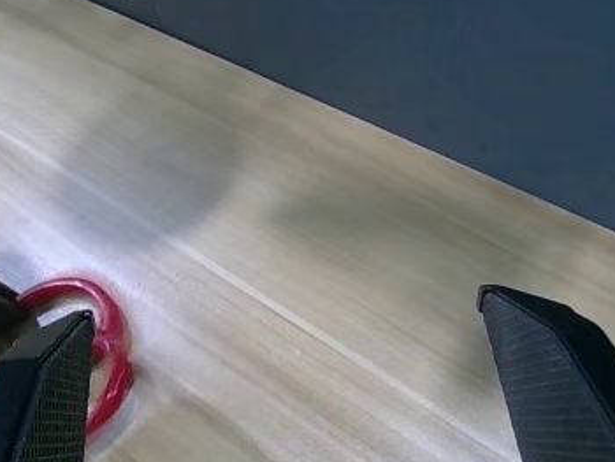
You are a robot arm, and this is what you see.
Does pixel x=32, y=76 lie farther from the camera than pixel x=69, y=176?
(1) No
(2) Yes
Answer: 2
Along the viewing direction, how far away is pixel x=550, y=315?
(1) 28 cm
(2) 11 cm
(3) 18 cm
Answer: 2
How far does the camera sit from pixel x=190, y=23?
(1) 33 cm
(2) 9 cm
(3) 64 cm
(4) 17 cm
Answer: 1
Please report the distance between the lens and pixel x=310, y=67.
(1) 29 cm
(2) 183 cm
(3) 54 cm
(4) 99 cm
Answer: 1
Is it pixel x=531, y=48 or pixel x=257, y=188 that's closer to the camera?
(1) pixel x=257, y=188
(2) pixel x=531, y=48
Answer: 2
